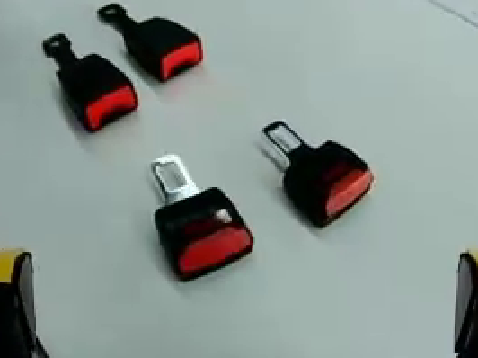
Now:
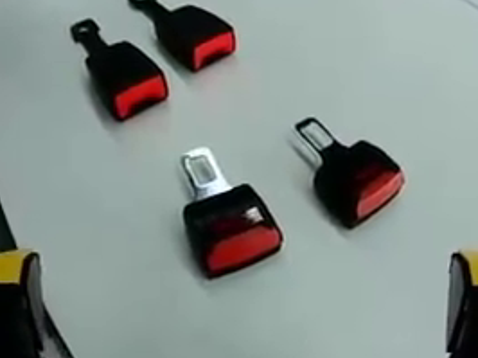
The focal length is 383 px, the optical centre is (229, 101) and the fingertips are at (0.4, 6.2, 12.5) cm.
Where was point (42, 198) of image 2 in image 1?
[17, 208]
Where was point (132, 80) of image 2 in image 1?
[102, 91]
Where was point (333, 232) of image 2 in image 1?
[304, 232]
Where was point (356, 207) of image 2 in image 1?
[326, 206]
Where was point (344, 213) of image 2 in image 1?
[313, 212]
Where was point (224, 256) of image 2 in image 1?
[196, 258]
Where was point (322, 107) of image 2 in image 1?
[290, 109]
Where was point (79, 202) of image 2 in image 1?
[53, 211]
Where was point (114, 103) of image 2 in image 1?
[85, 114]
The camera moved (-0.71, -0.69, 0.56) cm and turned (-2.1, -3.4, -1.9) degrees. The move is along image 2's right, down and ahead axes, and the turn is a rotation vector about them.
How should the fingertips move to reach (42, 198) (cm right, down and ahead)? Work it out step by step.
Match in image 1: (17, 208)
Lens distortion: too large to triangulate
Depth ≈ 25.6 cm
Right of the camera ≈ -14.0 cm
Down from the camera ≈ 7.3 cm
From the fingertips = (right, down, depth) − fingertips = (-14.0, 7.3, 25.6) − (0.4, 6.2, 12.5) = (-14.4, 1.1, 13.1) cm
Would the fingertips close on that exact spot? no
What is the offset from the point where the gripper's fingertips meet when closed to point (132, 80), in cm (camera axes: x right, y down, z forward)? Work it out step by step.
Match in image 1: (102, 91)
Lens distortion: small
Without the rotation = (102, 91) rotated by (2.1, 3.4, 1.9) degrees = (127, 73)
Parallax in y = 73 − 80 = -7 px, too small to triangulate
Depth ≈ 30.4 cm
Right of the camera ≈ -7.9 cm
Down from the camera ≈ -1.7 cm
From the fingertips = (right, down, depth) − fingertips = (-7.9, -1.7, 30.4) − (0.4, 6.2, 12.5) = (-8.3, -7.9, 17.9) cm
Would the fingertips close on that exact spot? no
